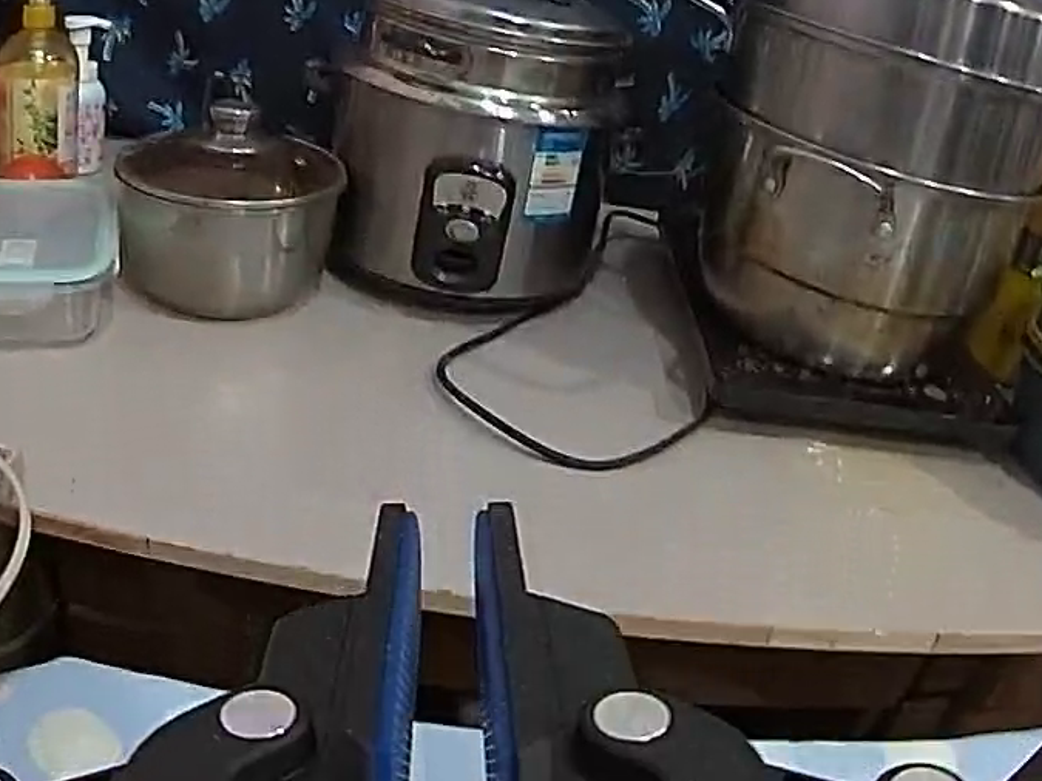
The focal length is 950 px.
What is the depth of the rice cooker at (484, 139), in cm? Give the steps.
Real size ≈ 22.6 cm
Opposite edges: (337, 122), (608, 154)
Size in the image = √((608 - 337)² + (154 - 122)²) = 273 px
Depth = focal length · real size / size in the image = 950 · 22.6 / 273 = 78.6 cm
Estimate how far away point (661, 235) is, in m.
1.027
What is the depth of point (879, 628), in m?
0.505
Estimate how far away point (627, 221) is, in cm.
107.6
